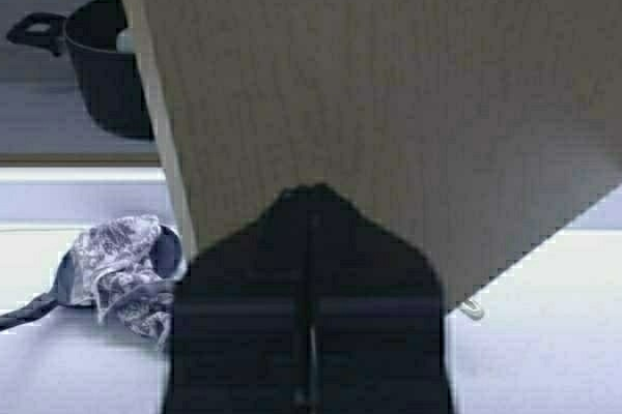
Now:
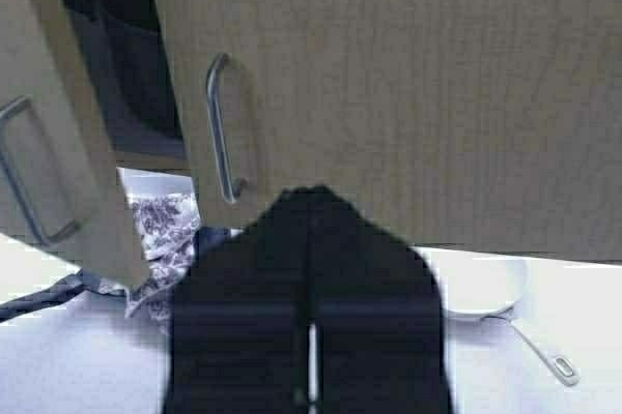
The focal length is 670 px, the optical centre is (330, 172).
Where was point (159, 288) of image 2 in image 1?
[124, 293]
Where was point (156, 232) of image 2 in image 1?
[114, 251]
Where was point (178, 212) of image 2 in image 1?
[133, 232]
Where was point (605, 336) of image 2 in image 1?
[510, 285]
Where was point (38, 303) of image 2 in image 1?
[15, 320]
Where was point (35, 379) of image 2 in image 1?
[21, 385]
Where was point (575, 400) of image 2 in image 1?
[490, 335]
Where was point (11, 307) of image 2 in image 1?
out of view
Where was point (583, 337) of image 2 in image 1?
[491, 288]
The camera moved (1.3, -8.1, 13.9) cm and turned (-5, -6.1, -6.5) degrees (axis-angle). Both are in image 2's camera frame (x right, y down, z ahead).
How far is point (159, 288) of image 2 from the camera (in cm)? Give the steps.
In image 1: (124, 293)
Lens distortion: small
Corrected for the turn = (124, 293) rotated by (5, 6.1, 6.5) degrees = (193, 212)
Disparity in y = 212 - 288 = -76 px
Pixels from centre = 212 - 172 = 40 px
Depth = (focal length * move down - pixels from centre * move ahead) / disparity = (670 * (-8.1) - 40 * 13.9) / (-76) = (-5427 - 556) / (-76) = -5983 / (-76) = 78.7 cm
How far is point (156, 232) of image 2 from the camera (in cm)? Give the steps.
In image 1: (114, 251)
Lens distortion: small
Corrected for the turn = (114, 251) rotated by (5, 6.1, 6.5) degrees = (187, 171)
Disparity in y = 171 - 232 = -61 px
Pixels from centre = 171 - 172 = -1 px
Depth = (focal length * move down - pixels from centre * move ahead) / disparity = (670 * (-8.1) - (-1) * 13.9) / (-61) = (-5427 - (-13.9)) / (-61) = -5413.1 / (-61) = 88.7 cm
